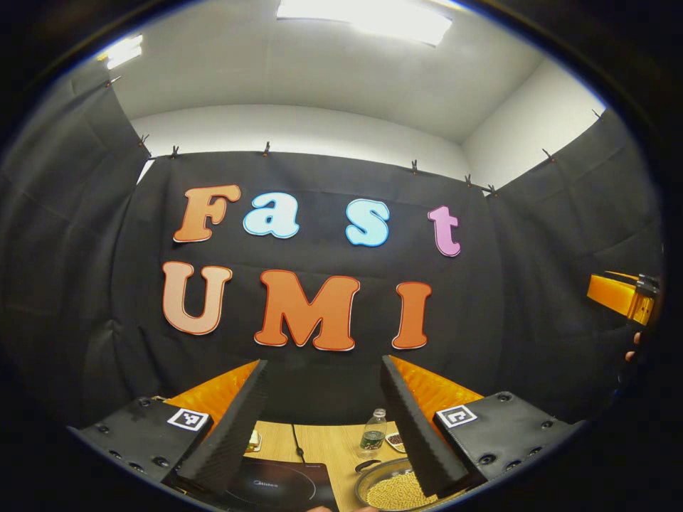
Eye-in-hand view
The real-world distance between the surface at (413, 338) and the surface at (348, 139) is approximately 2.217 m.
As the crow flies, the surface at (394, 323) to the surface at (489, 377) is 0.485 m.
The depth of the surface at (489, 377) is 0.608 m.
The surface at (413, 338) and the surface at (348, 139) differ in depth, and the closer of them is the surface at (413, 338).
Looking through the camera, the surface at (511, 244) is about 0.939 m away.
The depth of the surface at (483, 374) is 0.624 m.
